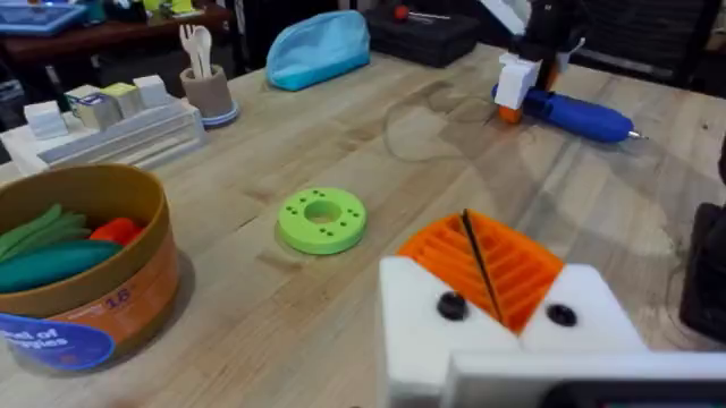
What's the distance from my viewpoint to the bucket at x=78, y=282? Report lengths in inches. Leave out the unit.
9.6

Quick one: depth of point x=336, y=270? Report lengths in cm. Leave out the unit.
38.4

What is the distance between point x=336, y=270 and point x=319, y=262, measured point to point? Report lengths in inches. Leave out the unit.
0.8

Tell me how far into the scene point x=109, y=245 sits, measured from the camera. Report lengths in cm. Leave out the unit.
26.9

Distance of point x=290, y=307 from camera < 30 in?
yes

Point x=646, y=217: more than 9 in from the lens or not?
yes

